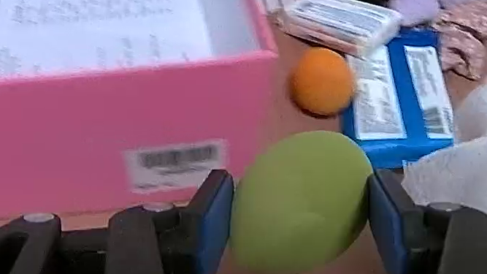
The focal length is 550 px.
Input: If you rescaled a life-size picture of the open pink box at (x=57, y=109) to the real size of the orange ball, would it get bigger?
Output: No.
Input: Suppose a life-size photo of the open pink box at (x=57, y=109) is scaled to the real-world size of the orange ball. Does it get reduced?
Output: Yes.
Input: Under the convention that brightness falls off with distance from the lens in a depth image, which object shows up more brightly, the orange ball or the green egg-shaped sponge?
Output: The green egg-shaped sponge.
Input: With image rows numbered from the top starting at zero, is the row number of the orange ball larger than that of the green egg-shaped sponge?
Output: No.
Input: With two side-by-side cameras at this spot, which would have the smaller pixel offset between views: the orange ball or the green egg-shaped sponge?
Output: The orange ball.
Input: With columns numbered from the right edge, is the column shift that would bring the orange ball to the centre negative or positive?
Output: Positive.
